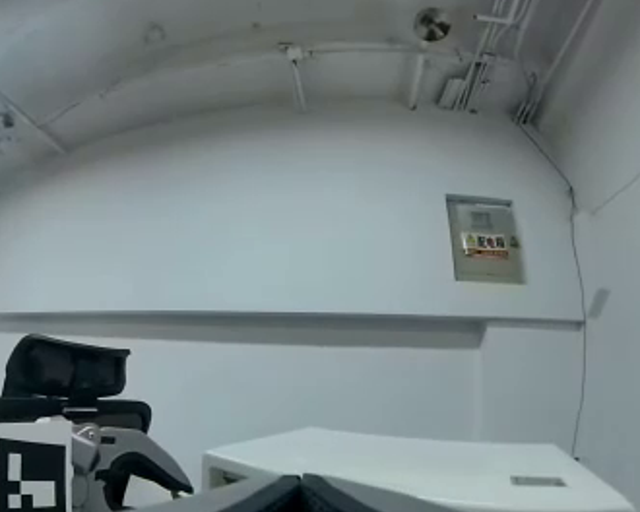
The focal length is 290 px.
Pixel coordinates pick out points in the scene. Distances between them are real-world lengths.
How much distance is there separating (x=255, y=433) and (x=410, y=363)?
95.7 centimetres

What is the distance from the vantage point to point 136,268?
68.77 inches

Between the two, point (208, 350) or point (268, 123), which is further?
point (268, 123)

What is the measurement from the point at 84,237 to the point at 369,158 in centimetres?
216.1

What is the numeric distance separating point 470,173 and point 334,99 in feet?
3.63

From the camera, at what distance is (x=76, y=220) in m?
2.00

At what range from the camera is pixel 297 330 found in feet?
5.29

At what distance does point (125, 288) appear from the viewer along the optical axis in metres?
1.70

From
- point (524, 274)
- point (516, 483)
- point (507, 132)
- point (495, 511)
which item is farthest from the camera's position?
point (507, 132)

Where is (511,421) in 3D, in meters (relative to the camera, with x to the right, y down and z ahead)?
(1.058, 0.827, 1.259)

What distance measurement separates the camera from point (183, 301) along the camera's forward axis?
1.62 metres

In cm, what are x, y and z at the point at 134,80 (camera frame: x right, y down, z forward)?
(-131.9, -138.4, 189.5)

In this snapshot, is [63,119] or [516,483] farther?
[63,119]

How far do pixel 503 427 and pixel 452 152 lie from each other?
5.644 feet

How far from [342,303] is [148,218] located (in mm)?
1462

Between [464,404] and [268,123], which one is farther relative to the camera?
[268,123]

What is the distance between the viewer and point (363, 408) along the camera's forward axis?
1.41 m

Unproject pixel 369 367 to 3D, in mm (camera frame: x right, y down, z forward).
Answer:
(279, 597, 1503)

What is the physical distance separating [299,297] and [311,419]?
678mm

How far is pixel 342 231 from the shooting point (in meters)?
1.72

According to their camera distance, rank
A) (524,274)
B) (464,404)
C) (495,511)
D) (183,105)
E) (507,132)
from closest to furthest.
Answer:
(495,511) < (464,404) < (524,274) < (507,132) < (183,105)

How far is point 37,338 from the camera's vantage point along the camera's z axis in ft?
1.70

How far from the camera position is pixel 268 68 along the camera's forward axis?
199.7 cm
